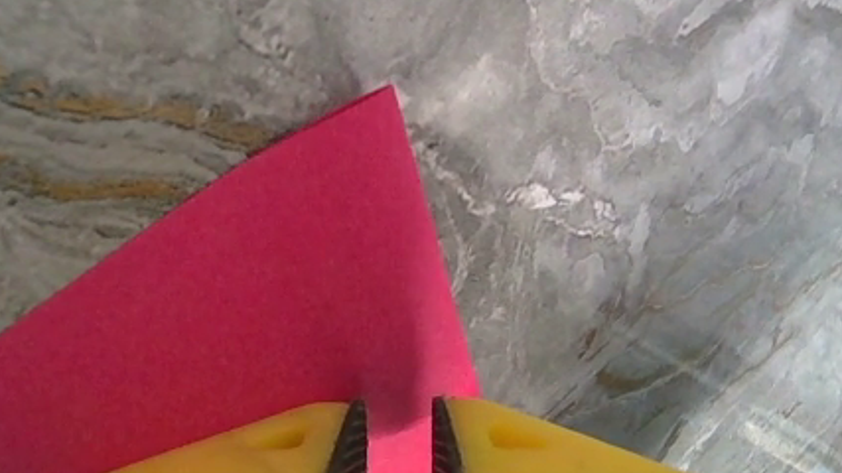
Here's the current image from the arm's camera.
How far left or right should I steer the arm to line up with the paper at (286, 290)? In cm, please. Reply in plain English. The left/right displacement of the paper at (286, 290) relative to the tool tip is 1.1 centimetres left.
